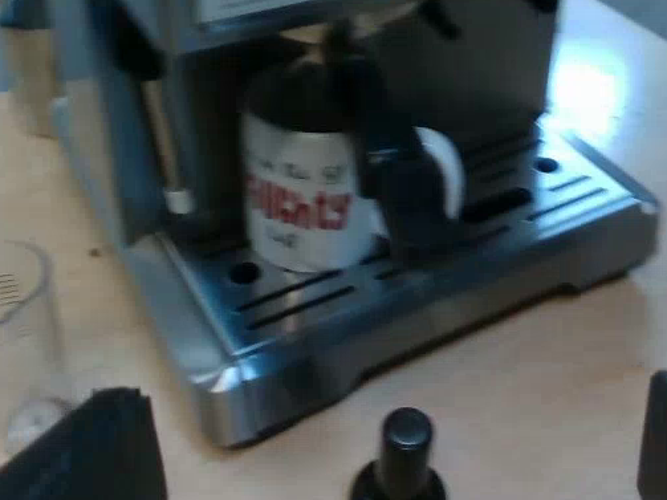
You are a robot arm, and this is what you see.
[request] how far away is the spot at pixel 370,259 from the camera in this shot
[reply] Around 46.0 centimeters
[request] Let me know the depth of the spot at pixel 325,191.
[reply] Around 40.8 centimeters
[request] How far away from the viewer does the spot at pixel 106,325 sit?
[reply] Around 49.4 centimeters
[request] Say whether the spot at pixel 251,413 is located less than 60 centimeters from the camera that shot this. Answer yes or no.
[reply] Yes
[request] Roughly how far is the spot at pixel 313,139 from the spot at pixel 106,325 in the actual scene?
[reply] Around 19.2 centimeters
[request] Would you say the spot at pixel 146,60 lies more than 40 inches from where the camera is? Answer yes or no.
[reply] No
